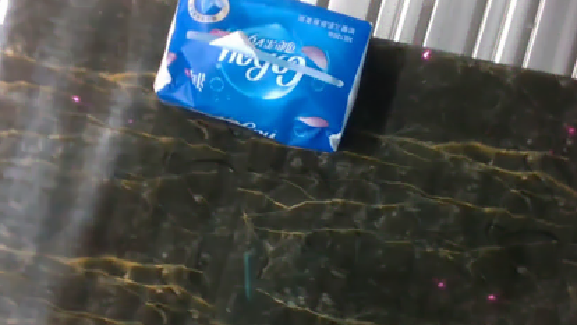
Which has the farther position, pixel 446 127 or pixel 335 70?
pixel 446 127

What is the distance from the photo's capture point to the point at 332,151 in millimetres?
465

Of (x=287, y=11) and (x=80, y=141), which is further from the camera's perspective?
(x=80, y=141)

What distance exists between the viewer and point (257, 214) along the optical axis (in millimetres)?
489

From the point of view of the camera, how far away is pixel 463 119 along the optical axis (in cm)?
48.7

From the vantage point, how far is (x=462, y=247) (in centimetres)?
48.6

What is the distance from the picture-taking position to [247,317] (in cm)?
48.8

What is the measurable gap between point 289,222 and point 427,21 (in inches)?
7.48

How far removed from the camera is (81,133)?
19.38 inches

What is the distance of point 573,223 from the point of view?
484 mm

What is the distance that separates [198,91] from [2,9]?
0.586 ft

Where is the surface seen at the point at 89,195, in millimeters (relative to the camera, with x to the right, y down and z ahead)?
(-154, 26, 491)

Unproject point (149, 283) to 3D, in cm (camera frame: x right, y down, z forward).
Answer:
(-10.8, 9.4, 49.0)

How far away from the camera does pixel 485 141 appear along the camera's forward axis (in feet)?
1.597

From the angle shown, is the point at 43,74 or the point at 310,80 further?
the point at 43,74

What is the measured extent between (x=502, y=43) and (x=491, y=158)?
89 mm

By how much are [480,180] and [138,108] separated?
0.271 m

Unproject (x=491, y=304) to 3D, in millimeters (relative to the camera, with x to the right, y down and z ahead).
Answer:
(157, 110, 485)

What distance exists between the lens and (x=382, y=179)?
1.601 ft

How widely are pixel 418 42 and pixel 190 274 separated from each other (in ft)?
0.831

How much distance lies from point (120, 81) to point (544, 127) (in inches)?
12.99
